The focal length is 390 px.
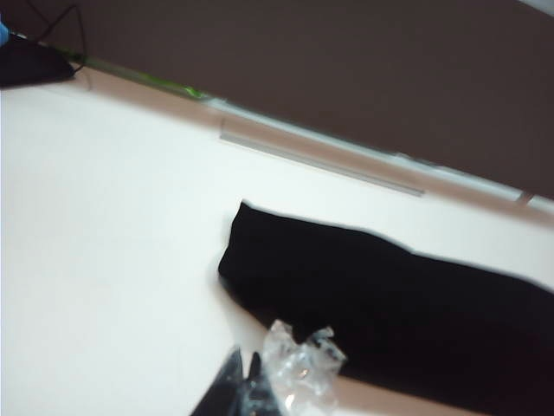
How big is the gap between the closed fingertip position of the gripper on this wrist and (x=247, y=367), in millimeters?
197

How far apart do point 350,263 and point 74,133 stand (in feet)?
1.155

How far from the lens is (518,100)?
0.750 m

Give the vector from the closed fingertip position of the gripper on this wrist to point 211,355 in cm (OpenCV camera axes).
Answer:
(-4.2, 6.4, 18.0)

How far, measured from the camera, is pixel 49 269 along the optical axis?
0.289 meters

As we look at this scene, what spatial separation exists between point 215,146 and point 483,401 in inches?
17.34

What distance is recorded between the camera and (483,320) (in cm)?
40.9

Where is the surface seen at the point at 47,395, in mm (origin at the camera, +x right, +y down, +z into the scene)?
(-131, 103, 218)

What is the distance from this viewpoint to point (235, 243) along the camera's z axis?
380 mm

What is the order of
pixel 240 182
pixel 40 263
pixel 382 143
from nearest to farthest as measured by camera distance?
pixel 40 263 < pixel 240 182 < pixel 382 143

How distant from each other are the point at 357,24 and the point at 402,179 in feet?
0.928

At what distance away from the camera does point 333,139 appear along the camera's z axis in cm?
78.5

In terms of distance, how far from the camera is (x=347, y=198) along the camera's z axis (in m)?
0.579

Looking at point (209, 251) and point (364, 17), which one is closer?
point (209, 251)

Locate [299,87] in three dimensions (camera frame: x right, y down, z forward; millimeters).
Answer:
(27, -223, 724)

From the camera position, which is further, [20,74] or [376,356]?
[20,74]

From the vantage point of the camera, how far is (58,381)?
226 millimetres

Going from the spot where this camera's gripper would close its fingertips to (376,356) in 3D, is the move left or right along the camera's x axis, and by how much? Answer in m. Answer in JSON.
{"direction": "right", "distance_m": 0.084}

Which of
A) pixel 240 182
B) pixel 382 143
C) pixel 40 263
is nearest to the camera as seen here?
pixel 40 263

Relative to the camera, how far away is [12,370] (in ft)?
0.729

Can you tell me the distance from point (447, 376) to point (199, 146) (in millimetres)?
411

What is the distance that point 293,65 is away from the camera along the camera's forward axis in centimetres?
70.1

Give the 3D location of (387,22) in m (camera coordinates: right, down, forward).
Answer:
(0.174, -0.315, 0.666)

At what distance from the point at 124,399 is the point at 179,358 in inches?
1.68

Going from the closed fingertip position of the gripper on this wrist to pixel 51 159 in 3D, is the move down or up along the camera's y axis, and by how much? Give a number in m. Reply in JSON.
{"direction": "up", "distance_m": 0.089}

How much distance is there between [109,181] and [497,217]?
2.212ft
